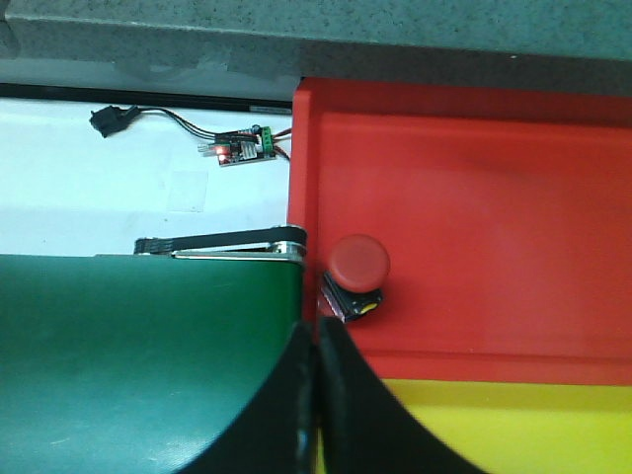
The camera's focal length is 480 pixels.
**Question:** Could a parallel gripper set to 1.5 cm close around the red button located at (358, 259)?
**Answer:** No

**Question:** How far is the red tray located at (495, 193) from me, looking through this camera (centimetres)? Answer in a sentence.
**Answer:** The camera sees the red tray located at (495, 193) at a depth of 40.8 cm.

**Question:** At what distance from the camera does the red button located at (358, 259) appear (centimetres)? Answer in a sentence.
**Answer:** Seen from the camera, the red button located at (358, 259) lies at a depth of 29.3 cm.

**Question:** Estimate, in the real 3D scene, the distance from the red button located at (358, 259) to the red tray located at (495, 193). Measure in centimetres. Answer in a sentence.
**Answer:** The estimated distance from the red tray located at (495, 193) to the red button located at (358, 259) is 17.6 cm.

